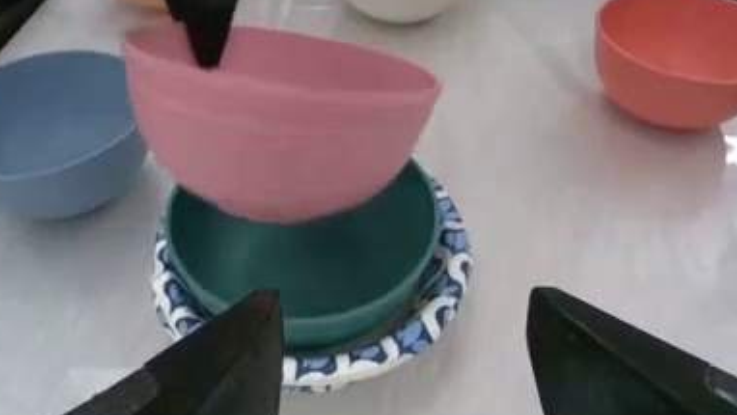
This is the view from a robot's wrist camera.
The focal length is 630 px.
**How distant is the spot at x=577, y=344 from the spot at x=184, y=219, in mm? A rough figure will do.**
305 mm

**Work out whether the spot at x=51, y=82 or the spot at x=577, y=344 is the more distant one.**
the spot at x=51, y=82

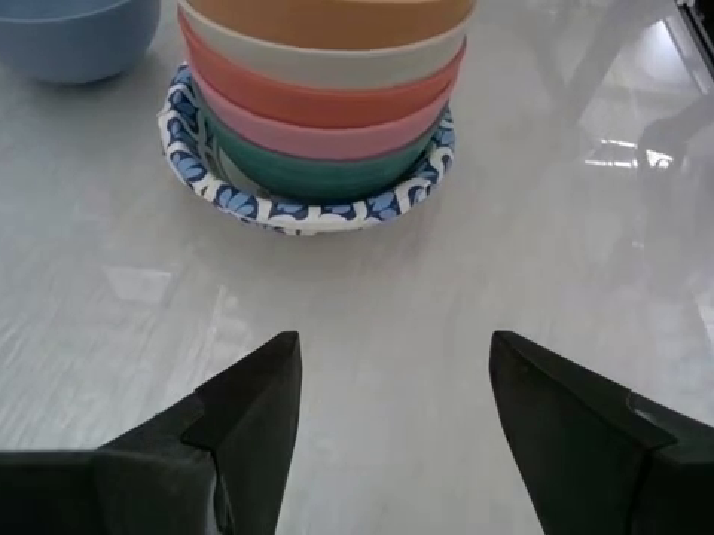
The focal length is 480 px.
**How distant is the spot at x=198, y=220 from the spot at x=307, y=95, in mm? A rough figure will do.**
131 mm

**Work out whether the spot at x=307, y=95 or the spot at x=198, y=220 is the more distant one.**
the spot at x=198, y=220

